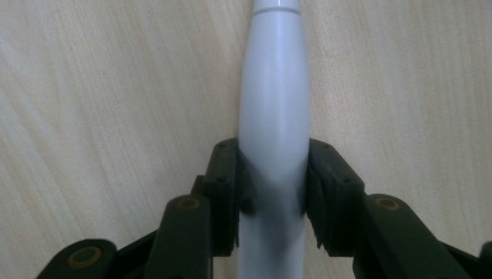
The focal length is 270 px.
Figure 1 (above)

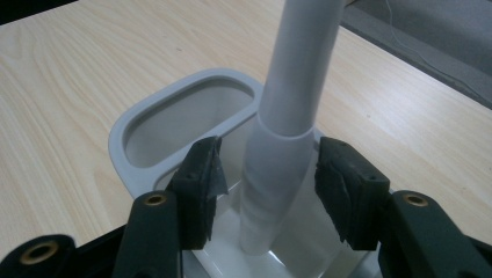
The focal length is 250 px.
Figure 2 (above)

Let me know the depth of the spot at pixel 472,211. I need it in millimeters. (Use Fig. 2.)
The camera is 209 millimetres from the spot at pixel 472,211.
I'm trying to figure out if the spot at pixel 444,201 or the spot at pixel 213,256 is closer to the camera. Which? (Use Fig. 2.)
That would be the spot at pixel 213,256.
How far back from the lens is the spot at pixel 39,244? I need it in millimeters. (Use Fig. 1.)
Looks like 126 millimetres.
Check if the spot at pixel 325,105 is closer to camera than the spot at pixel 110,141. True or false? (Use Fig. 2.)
False.
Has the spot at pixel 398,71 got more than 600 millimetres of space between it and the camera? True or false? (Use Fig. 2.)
False.
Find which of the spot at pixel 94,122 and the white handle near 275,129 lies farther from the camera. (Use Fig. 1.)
The spot at pixel 94,122 is the farther one.
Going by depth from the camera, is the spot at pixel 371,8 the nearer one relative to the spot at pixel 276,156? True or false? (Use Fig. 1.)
False.
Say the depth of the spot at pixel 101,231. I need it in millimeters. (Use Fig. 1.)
It's about 125 millimetres away.
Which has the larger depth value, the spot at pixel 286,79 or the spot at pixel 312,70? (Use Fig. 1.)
The spot at pixel 312,70 lies farther out.
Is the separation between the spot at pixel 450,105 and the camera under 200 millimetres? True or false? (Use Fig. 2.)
False.
